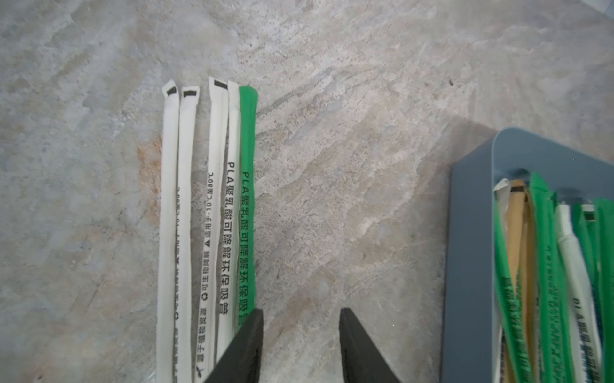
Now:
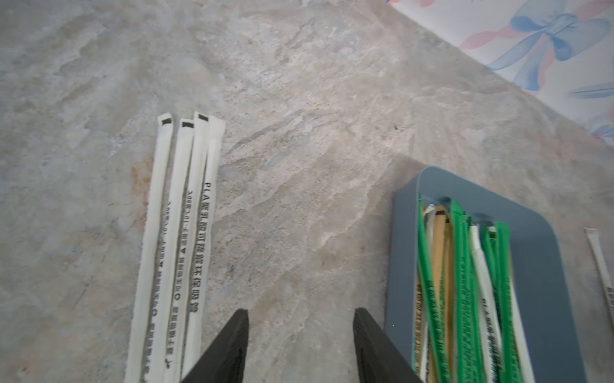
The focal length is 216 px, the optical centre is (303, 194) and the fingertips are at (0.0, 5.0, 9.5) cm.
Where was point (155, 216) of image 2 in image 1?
[169, 205]
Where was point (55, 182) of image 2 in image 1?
[56, 169]
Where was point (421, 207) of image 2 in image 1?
[490, 183]
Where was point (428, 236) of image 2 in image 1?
[501, 220]
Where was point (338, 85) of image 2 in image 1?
[376, 32]
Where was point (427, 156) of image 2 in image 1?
[492, 117]
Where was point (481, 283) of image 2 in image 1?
[572, 279]
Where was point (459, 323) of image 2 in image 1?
[545, 331]
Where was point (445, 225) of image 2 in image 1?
[524, 205]
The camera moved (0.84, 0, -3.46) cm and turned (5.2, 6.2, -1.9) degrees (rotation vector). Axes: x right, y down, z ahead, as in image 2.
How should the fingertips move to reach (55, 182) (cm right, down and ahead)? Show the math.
In image 1: (56, 169)
Lens distortion: small
With the camera's turn undone = (56, 169) rotated by (-5.2, -6.2, 1.9) degrees = (-2, 177)
Disparity in x = -2 - 55 = -57 px
Pixels from centre = -2 - 303 = -305 px
Depth = (focal length * move right - pixels from centre * move ahead) / disparity = (216 * 0.84 - (-305) * (-3.46)) / (-57) = (181.44 - 1055.3) / (-57) = -873.86 / (-57) = 15.3 cm
Right of the camera = (x - centre x) * depth / focal length = (55 - 303) * 15.3 / 216 = -17.6 cm
Down from the camera = (y - centre y) * depth / focal length = (182 - 194) * 15.3 / 216 = -0.9 cm
From the fingertips = (right, down, depth) - fingertips = (-17.6, -0.9, 15.3) - (0.0, 5.0, 9.5) = (-17.6, -5.9, 5.8) cm
Would the fingertips close on that exact spot? no
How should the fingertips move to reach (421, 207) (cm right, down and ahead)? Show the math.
In image 1: (490, 183)
Lens distortion: small
With the camera's turn undone = (490, 183) rotated by (-5.2, -6.2, 1.9) degrees = (453, 208)
Disparity in x = 453 - 421 = 32 px
Pixels from centre = 453 - 303 = 150 px
Depth = (focal length * move right - pixels from centre * move ahead) / disparity = (216 * 0.84 - 150 * (-3.46)) / 32 = (181.44 - (-519)) / 32 = 700.44 / 32 = 21.9 cm
Right of the camera = (x - centre x) * depth / focal length = (421 - 303) * 21.9 / 216 = 12.0 cm
Down from the camera = (y - centre y) * depth / focal length = (207 - 194) * 21.9 / 216 = 1.3 cm
From the fingertips = (right, down, depth) - fingertips = (12.0, 1.3, 21.9) - (0.0, 5.0, 9.5) = (12.0, -3.7, 12.4) cm
Would the fingertips close on that exact spot? no
